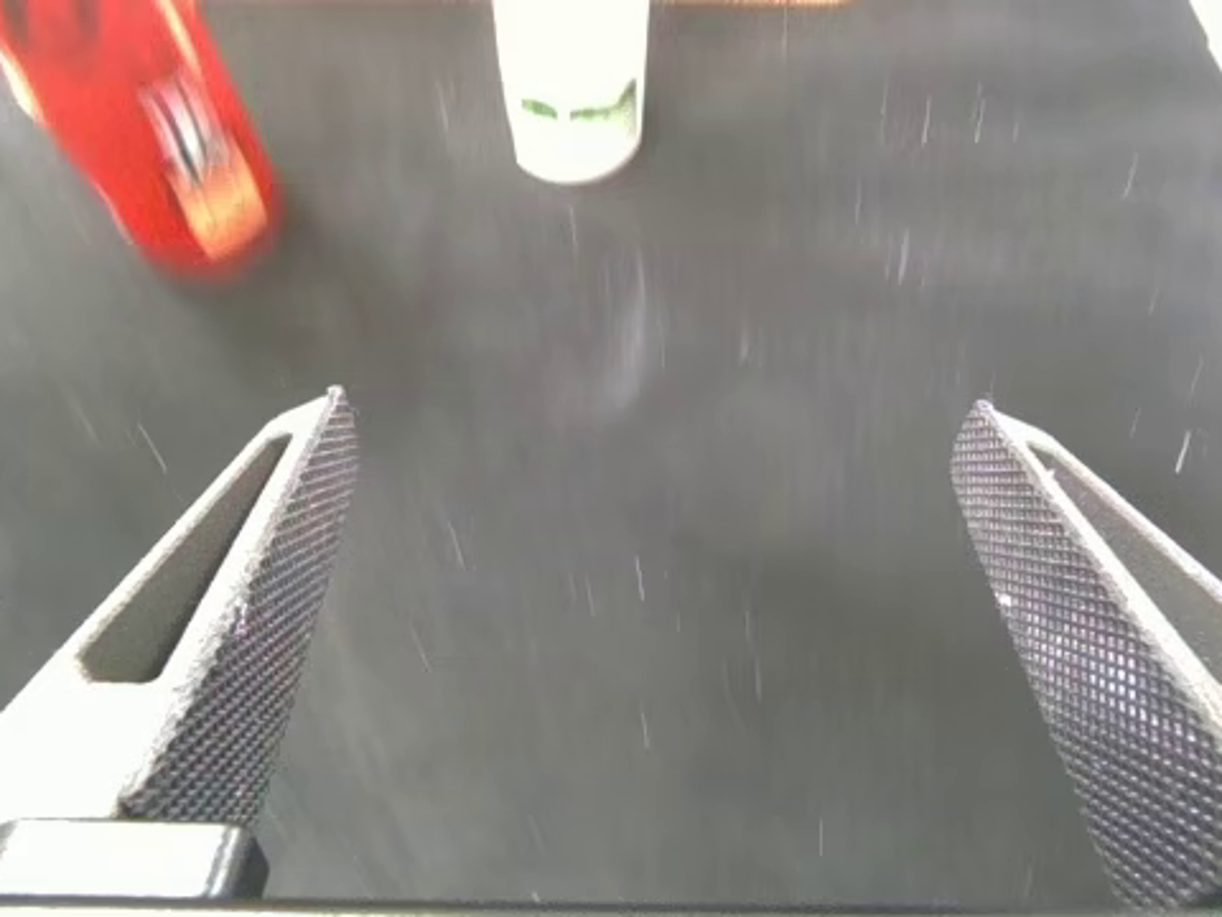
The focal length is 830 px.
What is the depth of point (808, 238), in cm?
29.7
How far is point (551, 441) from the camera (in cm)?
26.2
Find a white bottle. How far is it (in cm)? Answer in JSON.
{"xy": [574, 42], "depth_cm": 26.8}
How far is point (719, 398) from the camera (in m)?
0.267
